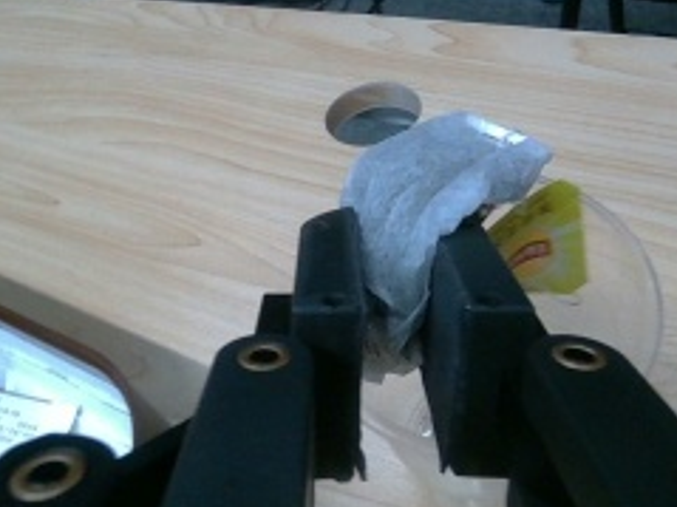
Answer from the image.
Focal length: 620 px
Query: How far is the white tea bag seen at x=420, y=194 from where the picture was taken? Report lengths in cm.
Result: about 10.4cm
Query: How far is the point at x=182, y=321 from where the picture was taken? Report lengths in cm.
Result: about 25.8cm
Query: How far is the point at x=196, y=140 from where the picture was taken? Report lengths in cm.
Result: about 33.3cm
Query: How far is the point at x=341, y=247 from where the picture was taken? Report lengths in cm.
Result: about 9.3cm
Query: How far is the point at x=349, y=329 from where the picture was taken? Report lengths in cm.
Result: about 7.7cm
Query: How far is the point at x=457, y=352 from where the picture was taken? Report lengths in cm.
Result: about 7.8cm
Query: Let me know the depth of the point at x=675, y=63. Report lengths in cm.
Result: about 29.0cm
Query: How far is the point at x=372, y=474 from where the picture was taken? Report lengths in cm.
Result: about 20.3cm
